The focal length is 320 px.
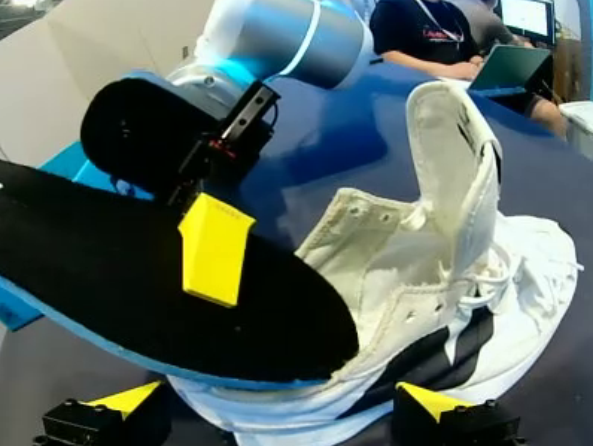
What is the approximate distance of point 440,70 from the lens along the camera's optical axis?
3.495 ft

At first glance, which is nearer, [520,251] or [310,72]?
[520,251]

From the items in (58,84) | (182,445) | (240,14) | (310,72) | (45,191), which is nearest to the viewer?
(45,191)

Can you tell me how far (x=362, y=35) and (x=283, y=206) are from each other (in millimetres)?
216

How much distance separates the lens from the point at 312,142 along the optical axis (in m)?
0.487

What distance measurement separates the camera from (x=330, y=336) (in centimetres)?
13.0

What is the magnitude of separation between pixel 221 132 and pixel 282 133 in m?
0.394

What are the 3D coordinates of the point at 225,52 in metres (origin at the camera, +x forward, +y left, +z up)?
(0.265, 0.064, 0.165)

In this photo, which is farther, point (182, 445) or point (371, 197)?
point (182, 445)

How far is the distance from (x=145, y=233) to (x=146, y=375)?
0.656 feet

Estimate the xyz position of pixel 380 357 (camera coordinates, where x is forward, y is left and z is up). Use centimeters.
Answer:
(11.6, -3.5, -5.3)

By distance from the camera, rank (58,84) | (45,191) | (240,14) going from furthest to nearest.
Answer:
1. (58,84)
2. (240,14)
3. (45,191)

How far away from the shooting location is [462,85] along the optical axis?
3.162 feet

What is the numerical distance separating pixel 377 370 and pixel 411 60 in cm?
132.6

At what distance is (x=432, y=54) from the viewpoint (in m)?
1.128

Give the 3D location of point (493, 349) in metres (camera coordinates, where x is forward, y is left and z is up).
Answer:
(0.140, -0.112, -0.066)

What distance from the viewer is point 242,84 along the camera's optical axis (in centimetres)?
26.8

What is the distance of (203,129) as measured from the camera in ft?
0.569

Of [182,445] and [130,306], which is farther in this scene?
[182,445]

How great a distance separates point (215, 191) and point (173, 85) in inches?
3.73

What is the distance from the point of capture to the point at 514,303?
0.144 m

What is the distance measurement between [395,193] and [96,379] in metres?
0.378

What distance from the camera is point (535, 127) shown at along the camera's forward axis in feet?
1.265
